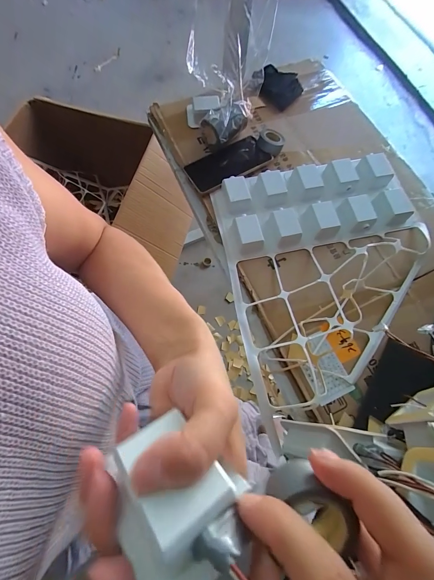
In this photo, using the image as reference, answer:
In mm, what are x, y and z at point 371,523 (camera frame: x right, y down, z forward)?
(65, 98, 114)

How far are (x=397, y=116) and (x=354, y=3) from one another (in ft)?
3.221

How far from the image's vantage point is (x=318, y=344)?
42.0cm

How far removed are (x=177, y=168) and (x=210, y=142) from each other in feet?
0.279

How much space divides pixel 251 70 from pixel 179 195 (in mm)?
339

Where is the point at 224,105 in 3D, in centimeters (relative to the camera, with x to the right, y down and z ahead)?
(1.5, -34.7, 50.9)

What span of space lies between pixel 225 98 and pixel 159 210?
13.01 inches

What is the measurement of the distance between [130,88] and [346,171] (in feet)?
5.336

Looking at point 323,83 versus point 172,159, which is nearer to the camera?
point 172,159

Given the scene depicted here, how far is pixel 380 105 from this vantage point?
57.66 inches

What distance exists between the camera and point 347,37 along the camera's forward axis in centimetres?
140.3

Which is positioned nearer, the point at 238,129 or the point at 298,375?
the point at 298,375

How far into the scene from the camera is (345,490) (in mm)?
124

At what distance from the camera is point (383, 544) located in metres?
0.108

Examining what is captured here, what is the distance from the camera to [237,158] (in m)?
0.682

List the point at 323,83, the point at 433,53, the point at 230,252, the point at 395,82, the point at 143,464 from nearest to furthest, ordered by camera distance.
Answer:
the point at 143,464 < the point at 230,252 < the point at 323,83 < the point at 433,53 < the point at 395,82

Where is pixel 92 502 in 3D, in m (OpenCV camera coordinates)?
(-0.064, 0.109, 0.138)

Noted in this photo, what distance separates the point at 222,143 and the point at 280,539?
56.8 cm

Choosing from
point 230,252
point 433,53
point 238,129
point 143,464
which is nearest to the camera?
point 143,464

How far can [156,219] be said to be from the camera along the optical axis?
0.764m

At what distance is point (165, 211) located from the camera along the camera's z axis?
29.83 inches

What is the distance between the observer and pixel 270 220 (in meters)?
0.494

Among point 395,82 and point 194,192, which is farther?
point 395,82
